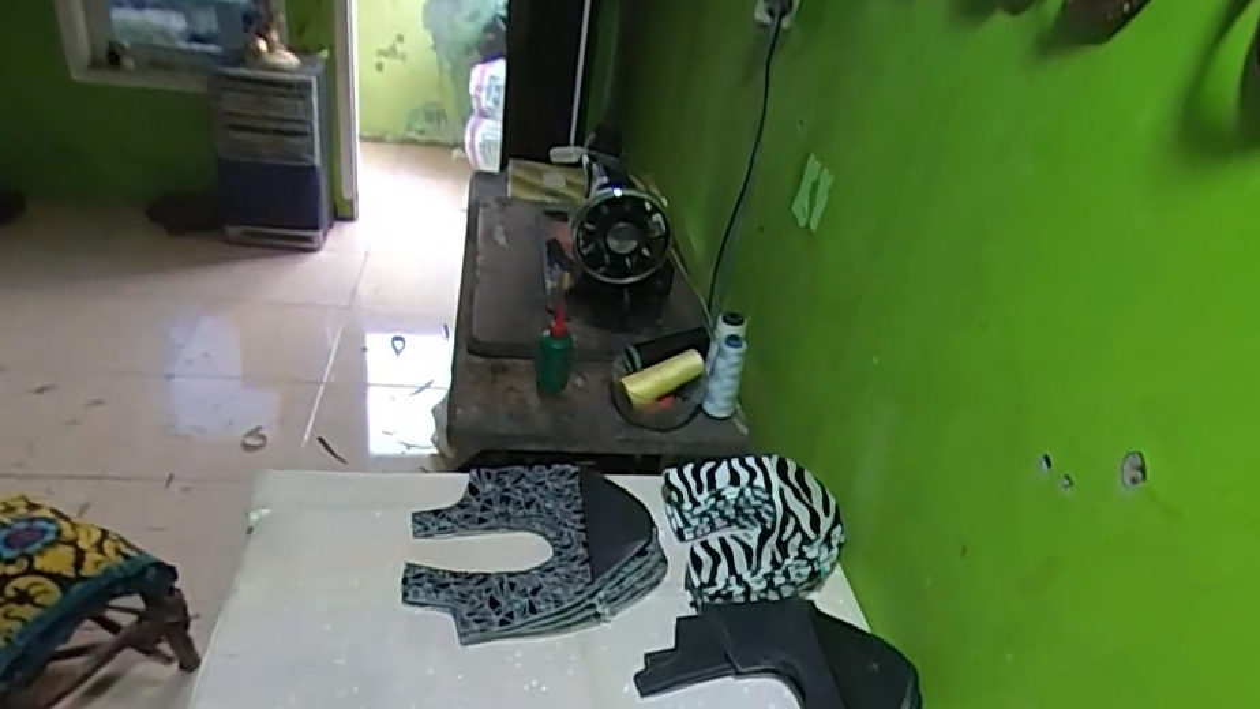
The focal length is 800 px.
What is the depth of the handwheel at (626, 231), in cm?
109.3
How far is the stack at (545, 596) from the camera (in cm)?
79.0
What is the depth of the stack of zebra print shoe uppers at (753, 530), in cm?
83.3
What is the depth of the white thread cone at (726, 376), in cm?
104.1
